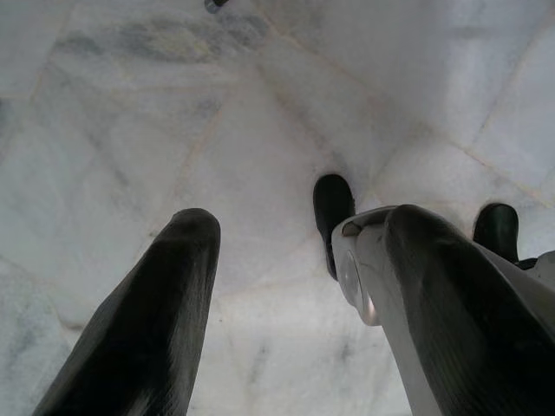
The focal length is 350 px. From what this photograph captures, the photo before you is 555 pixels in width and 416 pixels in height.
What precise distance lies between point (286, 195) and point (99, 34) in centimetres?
43.9

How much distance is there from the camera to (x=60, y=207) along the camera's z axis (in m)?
0.660

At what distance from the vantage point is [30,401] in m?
0.706

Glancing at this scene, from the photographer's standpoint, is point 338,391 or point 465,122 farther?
point 338,391

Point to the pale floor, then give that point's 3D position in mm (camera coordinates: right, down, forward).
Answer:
[130, 103], at (-268, -186, 631)

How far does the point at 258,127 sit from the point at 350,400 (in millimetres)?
543

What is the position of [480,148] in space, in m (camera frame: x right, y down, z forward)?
(0.355, -0.103, 0.616)

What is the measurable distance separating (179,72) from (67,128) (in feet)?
0.766

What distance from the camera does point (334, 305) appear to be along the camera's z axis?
652mm

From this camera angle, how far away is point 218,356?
67.1 centimetres

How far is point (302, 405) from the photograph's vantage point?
2.217 ft

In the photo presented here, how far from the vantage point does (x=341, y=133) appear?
61.9 centimetres

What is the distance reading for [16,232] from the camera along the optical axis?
0.670 meters

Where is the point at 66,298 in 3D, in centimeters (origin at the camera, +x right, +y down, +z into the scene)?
(-41.3, 17.8, 67.9)

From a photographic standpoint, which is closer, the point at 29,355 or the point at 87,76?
the point at 87,76

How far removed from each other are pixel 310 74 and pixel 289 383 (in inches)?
22.52

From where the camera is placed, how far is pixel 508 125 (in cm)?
61.2
